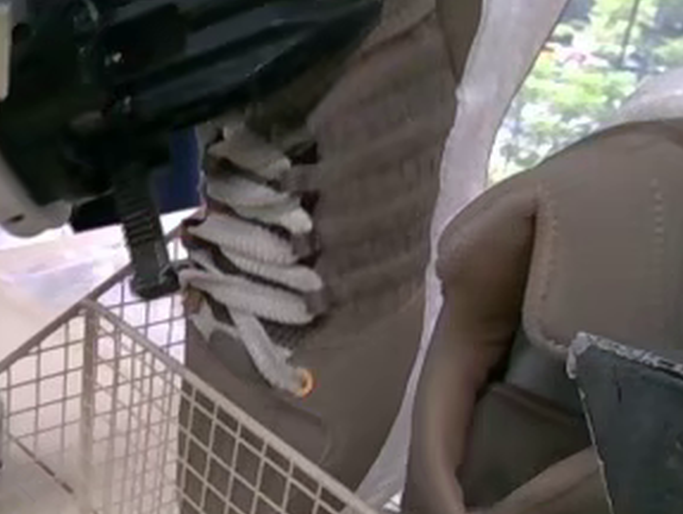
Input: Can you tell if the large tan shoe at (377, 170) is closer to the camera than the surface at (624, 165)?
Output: No.
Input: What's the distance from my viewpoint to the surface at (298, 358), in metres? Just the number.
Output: 0.276
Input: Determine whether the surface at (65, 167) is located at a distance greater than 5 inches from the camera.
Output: Yes.
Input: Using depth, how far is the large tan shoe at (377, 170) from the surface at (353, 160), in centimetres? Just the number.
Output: 0.7
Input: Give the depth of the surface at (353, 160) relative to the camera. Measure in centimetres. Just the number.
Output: 25.1
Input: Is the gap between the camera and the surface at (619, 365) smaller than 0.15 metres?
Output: Yes.
